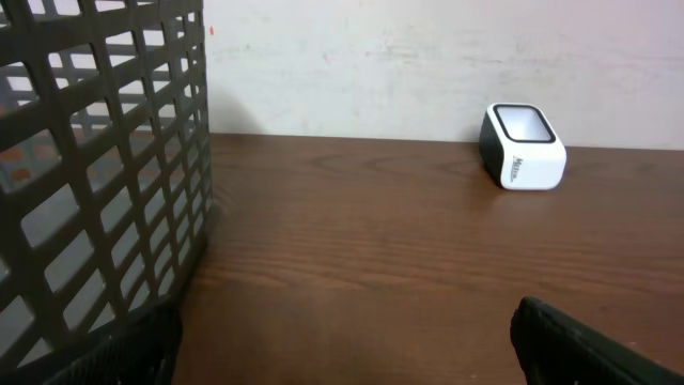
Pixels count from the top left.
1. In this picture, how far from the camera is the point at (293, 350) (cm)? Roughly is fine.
27 cm
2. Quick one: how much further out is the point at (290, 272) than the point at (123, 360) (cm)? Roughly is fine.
27 cm
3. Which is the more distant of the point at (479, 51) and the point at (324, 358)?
the point at (479, 51)
